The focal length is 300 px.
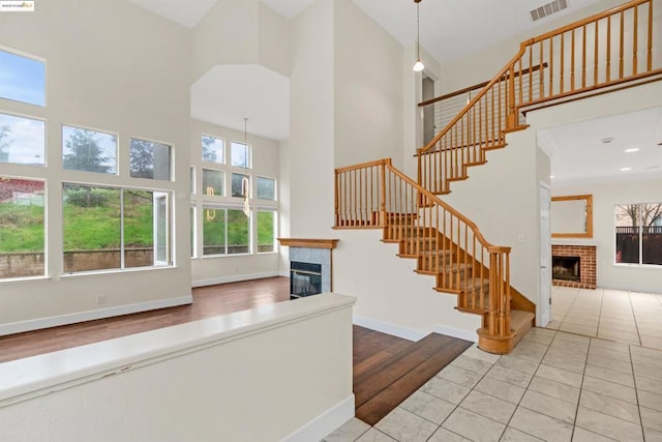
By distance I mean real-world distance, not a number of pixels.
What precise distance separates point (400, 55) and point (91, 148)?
20.7ft

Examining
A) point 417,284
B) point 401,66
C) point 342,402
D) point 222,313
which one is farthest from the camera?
point 401,66

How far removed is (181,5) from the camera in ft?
17.7

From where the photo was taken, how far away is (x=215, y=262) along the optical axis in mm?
8070

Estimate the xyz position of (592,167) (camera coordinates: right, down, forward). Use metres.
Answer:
(5.33, -1.10, 6.11)

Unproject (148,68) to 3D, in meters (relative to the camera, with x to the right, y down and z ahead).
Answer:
(-3.38, -2.81, 5.54)

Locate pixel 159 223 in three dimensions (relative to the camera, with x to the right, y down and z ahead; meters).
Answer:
(-3.44, 0.04, 6.02)

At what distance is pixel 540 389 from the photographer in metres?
2.56

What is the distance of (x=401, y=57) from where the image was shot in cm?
665

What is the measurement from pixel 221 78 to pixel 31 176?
3382 mm

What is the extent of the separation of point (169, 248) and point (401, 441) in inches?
218

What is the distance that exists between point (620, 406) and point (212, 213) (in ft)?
26.4

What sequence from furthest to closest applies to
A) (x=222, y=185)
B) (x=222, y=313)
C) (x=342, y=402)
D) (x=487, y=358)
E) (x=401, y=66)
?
(x=222, y=185) > (x=401, y=66) > (x=222, y=313) > (x=487, y=358) > (x=342, y=402)

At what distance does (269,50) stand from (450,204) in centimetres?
408

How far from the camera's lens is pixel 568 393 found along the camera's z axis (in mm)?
2502

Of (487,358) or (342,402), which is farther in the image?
(487,358)

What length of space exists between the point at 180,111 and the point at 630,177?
9996mm

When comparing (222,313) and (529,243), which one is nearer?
(529,243)

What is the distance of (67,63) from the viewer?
4.74m

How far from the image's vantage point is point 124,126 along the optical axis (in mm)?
5320

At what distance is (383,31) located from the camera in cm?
606

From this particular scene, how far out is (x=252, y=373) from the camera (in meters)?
1.60

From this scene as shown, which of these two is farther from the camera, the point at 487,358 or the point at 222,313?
the point at 222,313
